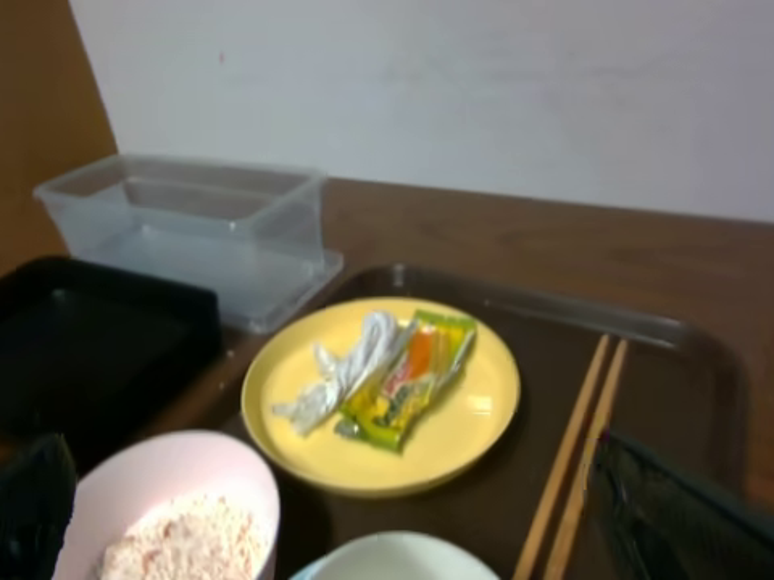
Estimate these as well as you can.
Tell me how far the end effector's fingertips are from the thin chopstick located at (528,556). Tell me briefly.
Around 21.4cm, I'd say.
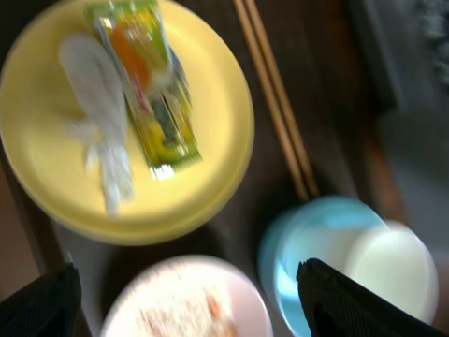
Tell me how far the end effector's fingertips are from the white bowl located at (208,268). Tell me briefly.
Around 12.6cm, I'd say.
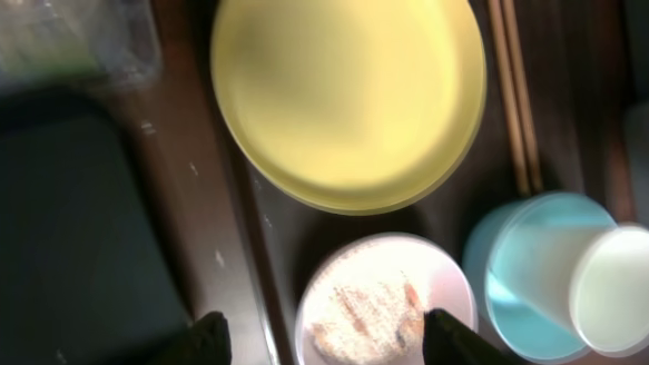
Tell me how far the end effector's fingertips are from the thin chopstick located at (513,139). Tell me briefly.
Around 25.7cm, I'd say.
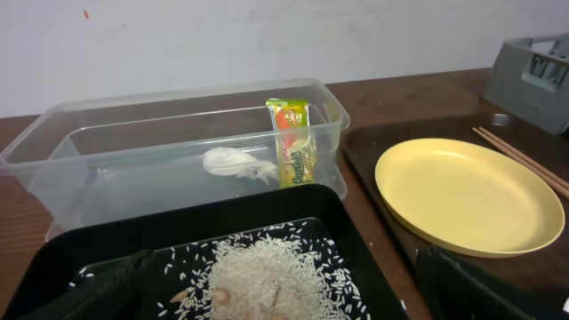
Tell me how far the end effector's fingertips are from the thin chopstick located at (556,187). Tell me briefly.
Around 39.1cm, I'd say.
